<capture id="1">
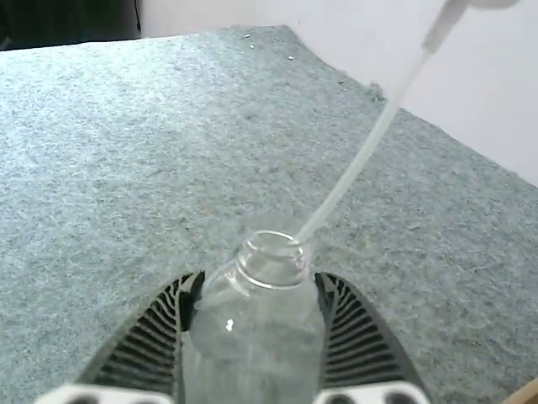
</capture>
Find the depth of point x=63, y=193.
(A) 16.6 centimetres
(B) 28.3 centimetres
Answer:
(B)
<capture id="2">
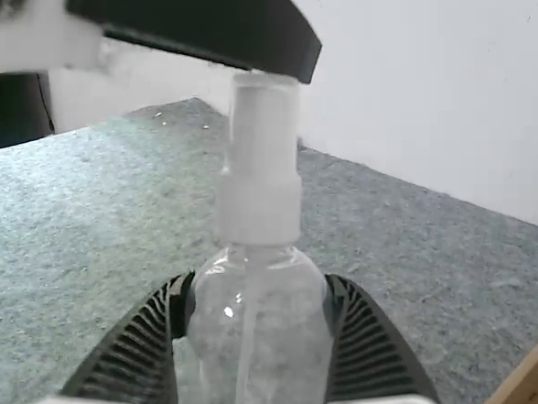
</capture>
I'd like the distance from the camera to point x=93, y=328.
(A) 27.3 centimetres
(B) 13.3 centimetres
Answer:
(A)
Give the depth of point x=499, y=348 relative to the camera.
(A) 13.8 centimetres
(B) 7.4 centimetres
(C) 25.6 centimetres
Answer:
(C)
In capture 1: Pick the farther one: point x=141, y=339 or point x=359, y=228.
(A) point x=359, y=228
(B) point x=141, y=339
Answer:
(A)
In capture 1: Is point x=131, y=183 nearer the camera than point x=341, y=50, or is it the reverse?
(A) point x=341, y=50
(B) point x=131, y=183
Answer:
(B)
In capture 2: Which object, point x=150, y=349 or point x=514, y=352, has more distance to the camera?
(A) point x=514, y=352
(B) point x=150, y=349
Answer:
(A)
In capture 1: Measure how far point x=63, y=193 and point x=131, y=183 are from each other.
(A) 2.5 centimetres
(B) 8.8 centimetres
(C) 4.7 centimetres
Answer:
(C)
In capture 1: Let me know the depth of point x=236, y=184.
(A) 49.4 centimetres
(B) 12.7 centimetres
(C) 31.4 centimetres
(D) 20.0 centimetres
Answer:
(C)
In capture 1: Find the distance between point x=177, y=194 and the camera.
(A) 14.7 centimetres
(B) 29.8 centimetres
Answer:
(B)
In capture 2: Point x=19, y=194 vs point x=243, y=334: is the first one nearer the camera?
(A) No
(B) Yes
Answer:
(A)
